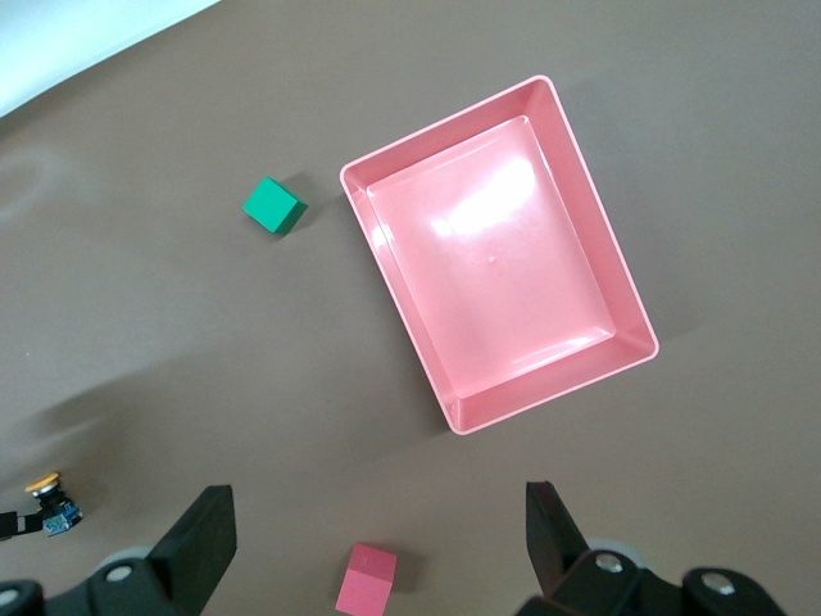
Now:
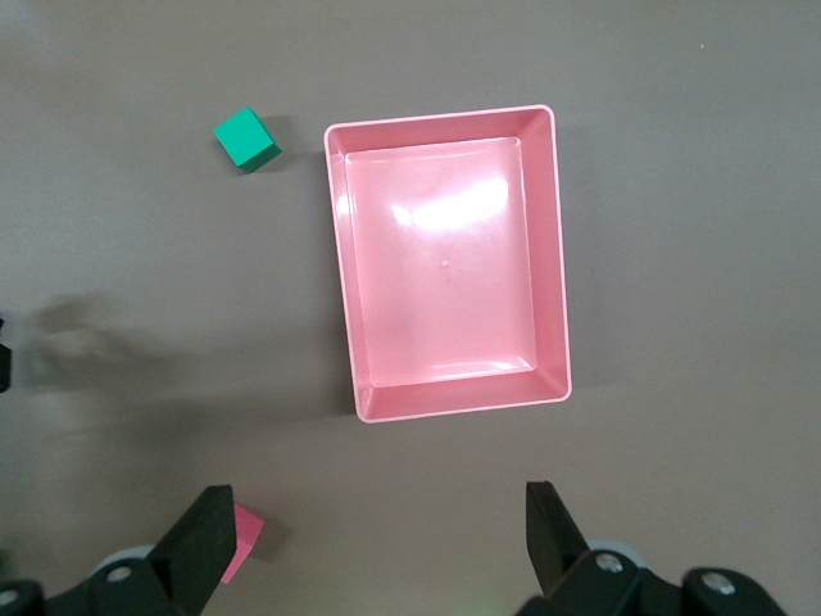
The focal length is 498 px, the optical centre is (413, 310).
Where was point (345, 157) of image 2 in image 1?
[366, 190]
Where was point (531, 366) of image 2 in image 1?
[610, 332]
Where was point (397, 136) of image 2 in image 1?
[407, 155]
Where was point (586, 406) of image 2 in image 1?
[681, 355]
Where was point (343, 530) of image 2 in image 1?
[473, 545]
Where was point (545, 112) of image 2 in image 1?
[542, 81]
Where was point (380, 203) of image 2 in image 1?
[412, 222]
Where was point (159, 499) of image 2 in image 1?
[295, 559]
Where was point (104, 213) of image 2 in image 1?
[173, 312]
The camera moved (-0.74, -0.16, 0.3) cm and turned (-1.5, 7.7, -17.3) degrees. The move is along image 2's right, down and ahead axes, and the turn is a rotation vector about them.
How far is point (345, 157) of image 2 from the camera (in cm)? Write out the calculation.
In image 1: (366, 190)
Lens distortion: small
Without the rotation = (366, 190) rotated by (1.5, -7.7, 17.3) degrees = (339, 155)
Disparity in x = 339 − 345 = -6 px, too small to triangulate
Estimated depth ≈ 60.3 cm
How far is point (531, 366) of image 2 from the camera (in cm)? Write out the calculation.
In image 1: (610, 332)
Lens distortion: small
Without the rotation = (610, 332) rotated by (1.5, -7.7, 17.3) degrees = (524, 364)
Disparity in x = 524 − 531 = -7 px, too small to triangulate
Estimated depth ≈ 64.9 cm
